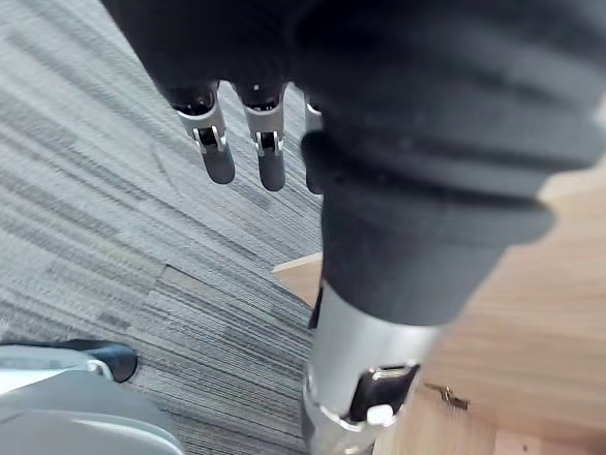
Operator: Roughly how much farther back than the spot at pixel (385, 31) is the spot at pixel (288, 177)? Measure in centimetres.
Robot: 70.7
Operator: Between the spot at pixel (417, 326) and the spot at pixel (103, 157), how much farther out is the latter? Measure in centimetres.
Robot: 49.7
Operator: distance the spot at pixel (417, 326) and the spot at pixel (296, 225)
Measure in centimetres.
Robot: 66.8
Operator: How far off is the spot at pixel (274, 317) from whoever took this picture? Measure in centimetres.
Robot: 64.5
